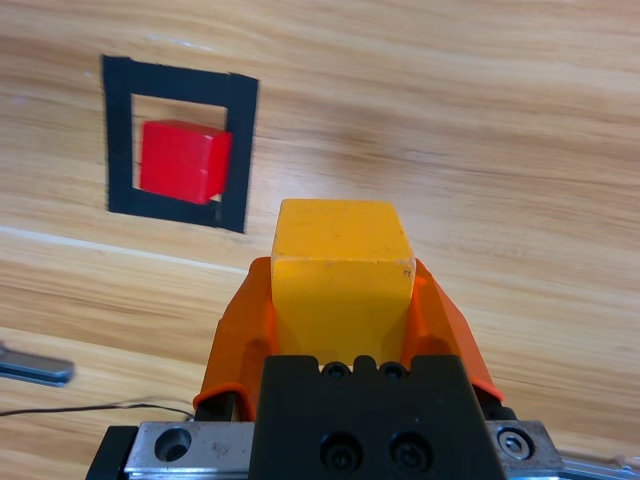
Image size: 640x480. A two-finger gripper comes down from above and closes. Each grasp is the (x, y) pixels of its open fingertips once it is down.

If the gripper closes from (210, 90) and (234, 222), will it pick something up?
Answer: Yes

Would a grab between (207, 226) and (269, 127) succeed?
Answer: No

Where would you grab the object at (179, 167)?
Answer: [[168, 205], [223, 102]]

